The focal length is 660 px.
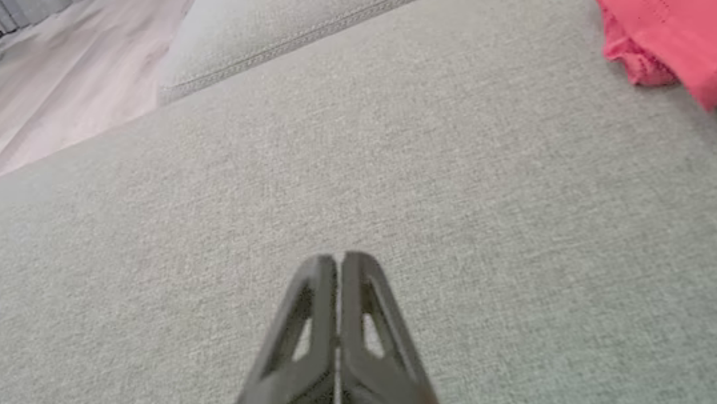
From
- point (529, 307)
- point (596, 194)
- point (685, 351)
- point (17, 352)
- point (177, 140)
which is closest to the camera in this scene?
point (685, 351)

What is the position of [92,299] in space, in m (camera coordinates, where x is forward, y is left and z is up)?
(0.276, 0.114, -0.042)

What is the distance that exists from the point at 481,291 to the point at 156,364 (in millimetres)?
118

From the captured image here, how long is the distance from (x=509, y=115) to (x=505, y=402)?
0.431 feet

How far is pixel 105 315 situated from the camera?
26.4 centimetres

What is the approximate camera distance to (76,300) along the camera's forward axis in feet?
0.92

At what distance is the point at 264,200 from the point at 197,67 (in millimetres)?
403

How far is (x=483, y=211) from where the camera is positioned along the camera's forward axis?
0.757 feet

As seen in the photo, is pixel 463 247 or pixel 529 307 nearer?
pixel 529 307

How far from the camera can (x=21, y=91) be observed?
2458mm

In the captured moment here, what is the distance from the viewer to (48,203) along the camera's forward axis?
38.3 cm

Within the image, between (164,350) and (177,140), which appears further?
(177,140)

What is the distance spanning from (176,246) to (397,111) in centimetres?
11.7

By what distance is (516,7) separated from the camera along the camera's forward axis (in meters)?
0.36

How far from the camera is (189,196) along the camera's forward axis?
31.3 cm

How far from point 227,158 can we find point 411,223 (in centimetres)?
13.1

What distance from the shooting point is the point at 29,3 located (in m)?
3.72

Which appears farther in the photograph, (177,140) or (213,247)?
(177,140)

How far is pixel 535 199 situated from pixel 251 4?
0.53 meters

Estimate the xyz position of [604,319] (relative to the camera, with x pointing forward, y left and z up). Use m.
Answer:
(0.183, -0.068, -0.033)

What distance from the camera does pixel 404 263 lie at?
0.735 ft

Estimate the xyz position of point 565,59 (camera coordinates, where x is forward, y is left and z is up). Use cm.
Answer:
(28.9, -8.9, 6.1)

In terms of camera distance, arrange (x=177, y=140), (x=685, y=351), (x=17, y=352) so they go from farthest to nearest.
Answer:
(x=177, y=140) → (x=17, y=352) → (x=685, y=351)
